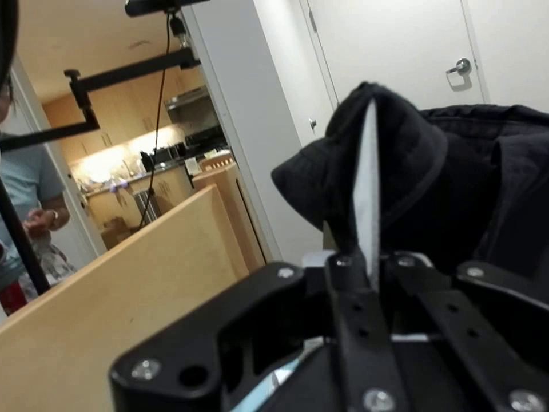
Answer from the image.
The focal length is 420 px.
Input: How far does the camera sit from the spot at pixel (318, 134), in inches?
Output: Approximately 90 in
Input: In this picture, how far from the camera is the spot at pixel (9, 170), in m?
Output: Approximately 1.26 m
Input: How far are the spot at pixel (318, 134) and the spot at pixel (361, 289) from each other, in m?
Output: Approximately 2.23 m
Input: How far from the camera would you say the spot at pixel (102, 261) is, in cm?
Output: Approximately 40 cm
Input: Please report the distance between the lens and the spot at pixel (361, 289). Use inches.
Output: Approximately 4 in
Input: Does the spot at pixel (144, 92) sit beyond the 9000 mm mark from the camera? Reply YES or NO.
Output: NO
